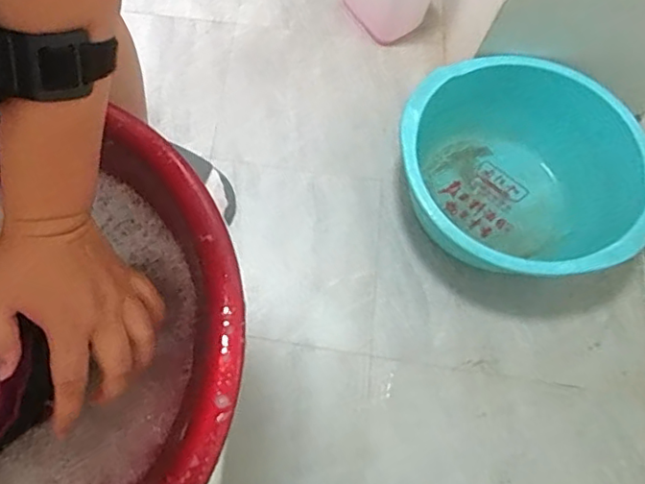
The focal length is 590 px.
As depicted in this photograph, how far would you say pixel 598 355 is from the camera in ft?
3.154

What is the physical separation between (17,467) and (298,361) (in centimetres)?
54.5

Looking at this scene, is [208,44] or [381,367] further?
[208,44]

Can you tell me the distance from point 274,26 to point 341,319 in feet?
1.848

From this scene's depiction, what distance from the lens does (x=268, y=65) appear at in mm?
1066

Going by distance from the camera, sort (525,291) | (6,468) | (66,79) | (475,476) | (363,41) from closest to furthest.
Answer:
(66,79), (6,468), (475,476), (525,291), (363,41)

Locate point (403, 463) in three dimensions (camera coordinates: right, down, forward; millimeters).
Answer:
(106, 308, 874)

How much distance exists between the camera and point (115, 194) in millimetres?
435

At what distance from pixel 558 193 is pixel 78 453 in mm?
834

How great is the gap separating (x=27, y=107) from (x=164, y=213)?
0.137m

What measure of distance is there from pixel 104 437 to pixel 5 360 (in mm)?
95

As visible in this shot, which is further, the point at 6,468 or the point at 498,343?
the point at 498,343

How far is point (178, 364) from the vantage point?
41.9 cm

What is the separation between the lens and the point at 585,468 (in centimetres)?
90.0

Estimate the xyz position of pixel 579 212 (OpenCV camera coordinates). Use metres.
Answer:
(0.380, -0.048, 0.973)

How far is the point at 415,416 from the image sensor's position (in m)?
0.904

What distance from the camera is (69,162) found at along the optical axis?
1.070 ft

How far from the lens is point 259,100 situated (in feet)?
3.402

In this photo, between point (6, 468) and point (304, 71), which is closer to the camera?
point (6, 468)

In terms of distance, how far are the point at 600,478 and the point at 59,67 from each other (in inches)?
35.11

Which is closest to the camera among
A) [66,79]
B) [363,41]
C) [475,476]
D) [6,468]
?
[66,79]

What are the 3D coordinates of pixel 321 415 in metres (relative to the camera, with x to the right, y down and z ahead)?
(-0.008, 0.249, 0.877)

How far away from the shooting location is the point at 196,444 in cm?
33.0
